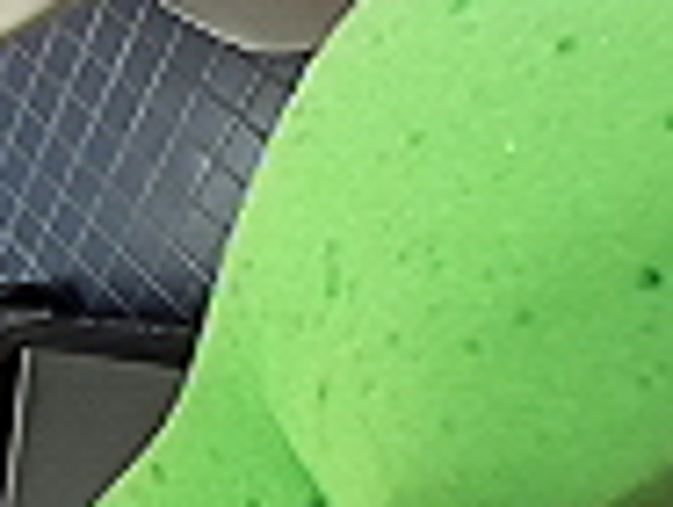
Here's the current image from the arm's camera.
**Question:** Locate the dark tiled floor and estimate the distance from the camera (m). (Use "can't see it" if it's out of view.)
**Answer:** (10,184), 0.782 m

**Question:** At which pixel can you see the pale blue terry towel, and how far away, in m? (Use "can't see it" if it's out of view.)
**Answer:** can't see it

